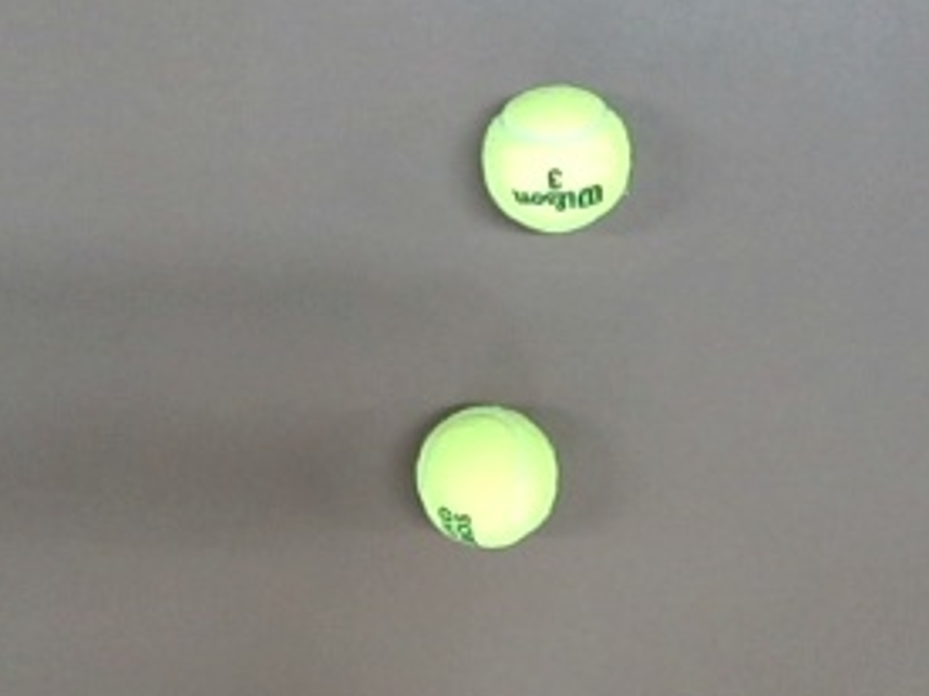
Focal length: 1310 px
Not the length, the width: how wide is the tennis ball at [557, 156]? In centimetres, please.
6.5
I'd like the distance from the camera to the tennis ball at [557, 156]. In centimetres, please.
57.6
